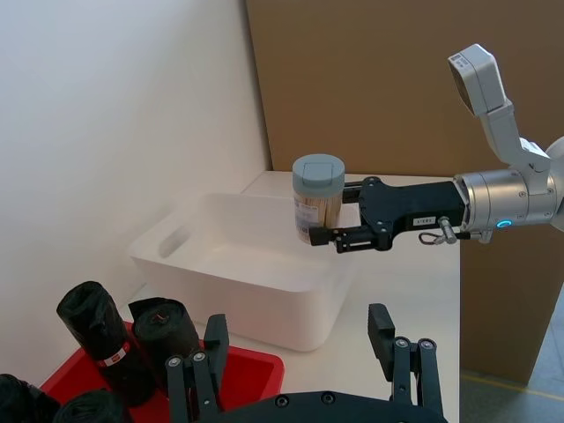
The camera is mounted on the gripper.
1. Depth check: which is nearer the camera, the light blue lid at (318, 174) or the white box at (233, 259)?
light blue lid
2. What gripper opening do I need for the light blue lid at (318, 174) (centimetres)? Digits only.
4.8
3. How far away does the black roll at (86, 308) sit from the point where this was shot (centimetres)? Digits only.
32.4
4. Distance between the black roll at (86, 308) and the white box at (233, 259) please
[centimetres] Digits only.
31.2
